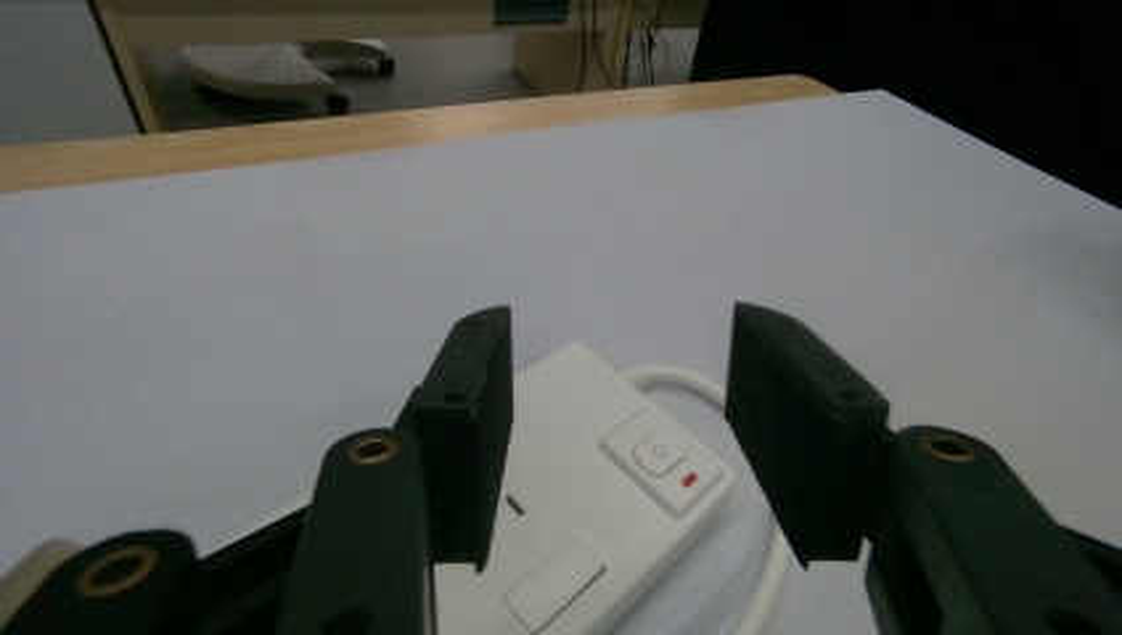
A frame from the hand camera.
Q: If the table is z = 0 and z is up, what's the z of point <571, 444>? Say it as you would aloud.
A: Twenty-four millimetres
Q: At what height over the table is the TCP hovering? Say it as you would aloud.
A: One hundred twelve millimetres
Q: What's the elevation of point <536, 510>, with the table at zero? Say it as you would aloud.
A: Twenty-four millimetres
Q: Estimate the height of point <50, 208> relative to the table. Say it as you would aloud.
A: Zero millimetres
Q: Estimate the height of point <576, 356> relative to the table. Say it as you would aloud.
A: Twenty-four millimetres
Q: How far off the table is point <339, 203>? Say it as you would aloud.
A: Zero millimetres
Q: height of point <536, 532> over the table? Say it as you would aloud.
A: Twenty-three millimetres
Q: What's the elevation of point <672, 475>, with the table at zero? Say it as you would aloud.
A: Twenty-six millimetres
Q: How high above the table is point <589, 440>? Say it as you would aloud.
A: Twenty-four millimetres
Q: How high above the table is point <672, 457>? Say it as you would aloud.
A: Twenty-six millimetres
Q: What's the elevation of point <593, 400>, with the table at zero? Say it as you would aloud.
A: Twenty-four millimetres
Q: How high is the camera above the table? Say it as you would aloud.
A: One hundred ninety-one millimetres
